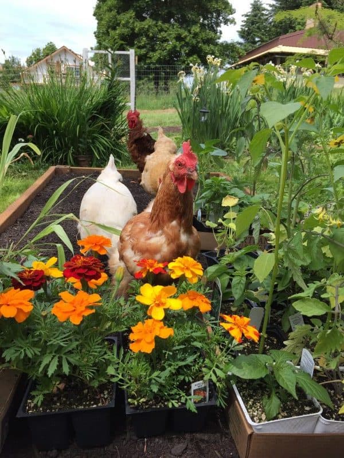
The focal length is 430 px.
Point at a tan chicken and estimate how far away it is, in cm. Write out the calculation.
Pixel: (163, 221)
Opposite edges: (123, 292), (195, 156)
Size in pixels = √((195 − 123)² + (292 − 156)²) = 154 px
Physical size ≈ 32.6 cm
Distance from the camera = focal length × physical size / size in pixels = 430 × 32.6 / 154 = 91.0 cm
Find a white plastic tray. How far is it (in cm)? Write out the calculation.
Pixel: (283, 422)
Opposite edges: (244, 414), (315, 425)
Size in pixels = √((315 − 244)² + (425 − 414)²) = 72 px
Physical size ≈ 11.0 cm
Distance from the camera = focal length × physical size / size in pixels = 430 × 11.0 / 72 = 65.7 cm
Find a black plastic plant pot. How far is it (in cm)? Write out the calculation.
Pixel: (70, 423)
Opposite edges: (30, 430), (110, 416)
Size in pixels = √((110 − 30)² + (430 − 416)²) = 81 px
Physical size ≈ 12.9 cm
Distance from the camera = focal length × physical size / size in pixels = 430 × 12.9 / 81 = 68.5 cm
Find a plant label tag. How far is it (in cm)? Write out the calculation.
Pixel: (216, 299)
Opposite edges: (216, 320), (217, 277)
Size in pixels = √((217 − 216)² + (320 − 277)²) = 43 px
Physical size ≈ 8.4 cm
Distance from the camera = focal length × physical size / size in pixels = 430 × 8.4 / 43 = 84.0 cm
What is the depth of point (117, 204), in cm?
121.2
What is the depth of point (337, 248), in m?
0.66
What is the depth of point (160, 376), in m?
0.69
